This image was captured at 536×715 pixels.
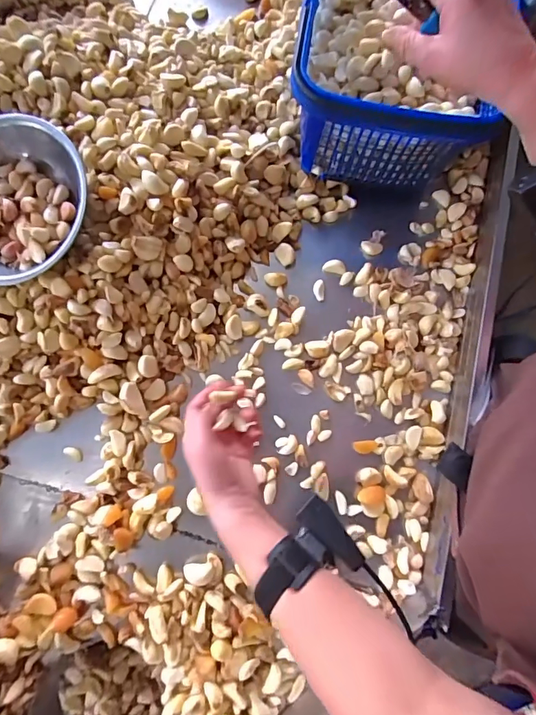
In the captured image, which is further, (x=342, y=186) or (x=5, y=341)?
(x=342, y=186)

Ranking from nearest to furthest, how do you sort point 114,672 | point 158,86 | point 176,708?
point 176,708 → point 158,86 → point 114,672

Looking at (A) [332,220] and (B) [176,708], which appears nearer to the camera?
(B) [176,708]

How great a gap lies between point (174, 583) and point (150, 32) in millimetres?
706

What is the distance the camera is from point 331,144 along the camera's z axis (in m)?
0.501

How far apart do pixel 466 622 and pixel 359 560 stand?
118mm

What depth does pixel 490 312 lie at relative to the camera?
19.68 inches

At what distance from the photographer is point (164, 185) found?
51.0 cm

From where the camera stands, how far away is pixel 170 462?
20.69 inches

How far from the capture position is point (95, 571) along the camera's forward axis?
506 mm

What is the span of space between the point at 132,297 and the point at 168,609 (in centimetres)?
34.9

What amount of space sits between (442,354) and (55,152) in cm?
54.0

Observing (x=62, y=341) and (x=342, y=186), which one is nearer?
(x=62, y=341)

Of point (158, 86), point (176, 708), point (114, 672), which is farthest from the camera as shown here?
point (114, 672)

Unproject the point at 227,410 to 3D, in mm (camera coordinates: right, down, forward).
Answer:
(-44, 55, 477)

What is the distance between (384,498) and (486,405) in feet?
0.505

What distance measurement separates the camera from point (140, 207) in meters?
0.510

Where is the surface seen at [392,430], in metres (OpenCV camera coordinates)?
(0.150, 0.086, 0.536)

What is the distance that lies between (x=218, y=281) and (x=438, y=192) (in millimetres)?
325

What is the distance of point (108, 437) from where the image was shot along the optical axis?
1.742 ft

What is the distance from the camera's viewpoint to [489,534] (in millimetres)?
265

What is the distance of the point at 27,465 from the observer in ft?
1.754

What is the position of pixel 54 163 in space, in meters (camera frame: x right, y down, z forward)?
(-0.262, -0.241, 0.522)
